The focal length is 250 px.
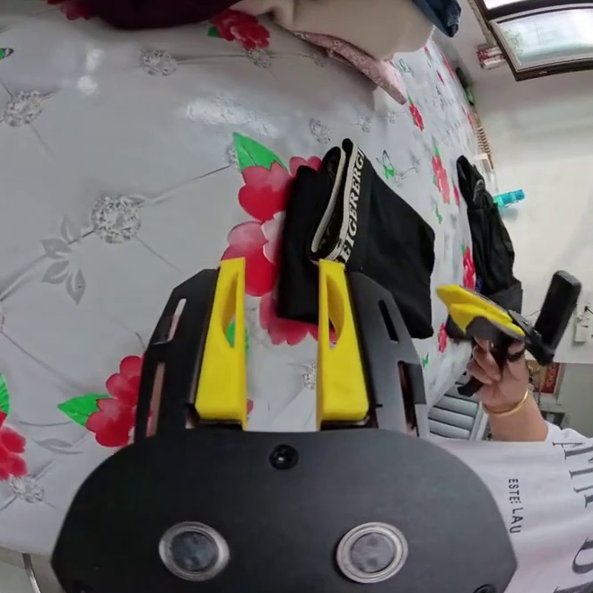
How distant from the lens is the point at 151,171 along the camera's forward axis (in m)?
0.15

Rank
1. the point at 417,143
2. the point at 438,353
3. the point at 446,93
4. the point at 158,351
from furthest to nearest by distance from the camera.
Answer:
1. the point at 446,93
2. the point at 438,353
3. the point at 417,143
4. the point at 158,351

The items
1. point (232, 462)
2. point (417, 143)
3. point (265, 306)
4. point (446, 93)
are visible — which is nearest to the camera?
point (232, 462)

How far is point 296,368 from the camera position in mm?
250

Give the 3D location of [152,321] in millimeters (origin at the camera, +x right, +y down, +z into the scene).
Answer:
(-102, 20, 162)

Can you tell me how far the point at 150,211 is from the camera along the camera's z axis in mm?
154

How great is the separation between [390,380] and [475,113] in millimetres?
2357

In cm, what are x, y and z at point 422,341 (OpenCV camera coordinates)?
(24.8, 9.4, 46.5)

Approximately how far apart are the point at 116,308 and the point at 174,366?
0.11m

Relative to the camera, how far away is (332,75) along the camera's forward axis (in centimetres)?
27.1

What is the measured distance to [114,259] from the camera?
14.2 centimetres

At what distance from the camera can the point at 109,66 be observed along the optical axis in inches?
4.27

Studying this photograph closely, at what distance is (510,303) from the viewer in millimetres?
833

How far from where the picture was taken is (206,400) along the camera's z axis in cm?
6.7

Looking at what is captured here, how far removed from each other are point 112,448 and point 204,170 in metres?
0.23

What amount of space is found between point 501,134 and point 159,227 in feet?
7.43

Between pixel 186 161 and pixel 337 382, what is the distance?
0.19 m

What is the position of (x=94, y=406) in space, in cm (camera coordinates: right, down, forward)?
(-14.0, 8.3, 13.5)

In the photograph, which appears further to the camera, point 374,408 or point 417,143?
point 417,143

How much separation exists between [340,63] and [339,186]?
10.08 inches

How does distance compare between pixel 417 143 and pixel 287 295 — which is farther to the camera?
pixel 417 143

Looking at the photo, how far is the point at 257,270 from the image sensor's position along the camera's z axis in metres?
0.22

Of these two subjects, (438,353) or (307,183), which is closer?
(307,183)
